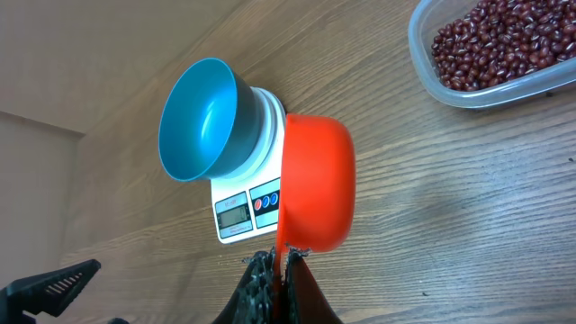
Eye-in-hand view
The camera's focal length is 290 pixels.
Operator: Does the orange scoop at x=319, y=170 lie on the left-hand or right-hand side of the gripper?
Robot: right
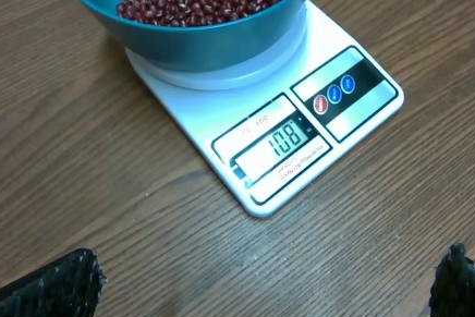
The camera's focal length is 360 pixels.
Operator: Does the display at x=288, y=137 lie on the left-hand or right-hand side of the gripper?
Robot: right
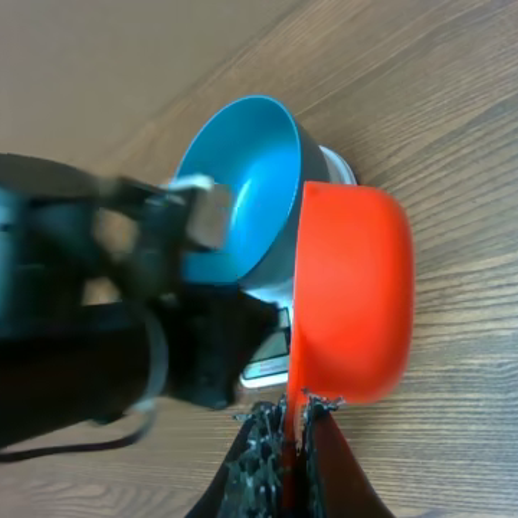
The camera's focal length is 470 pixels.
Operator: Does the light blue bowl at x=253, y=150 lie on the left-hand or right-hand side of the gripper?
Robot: left
